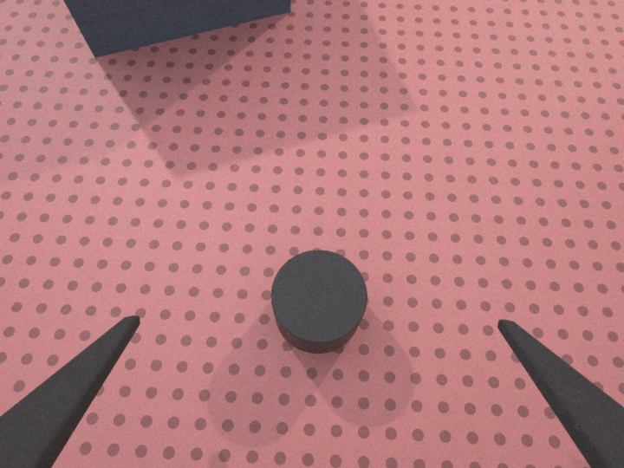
How far in front of the end effector tip, along its axis, is the point at x=251, y=34?
12.6 cm
How far ahead of the fingertips, along the approach axis, is the cylinder?
1.4 cm
Please report the distance between the fingertips and the point at x=65, y=74.
17.1 cm
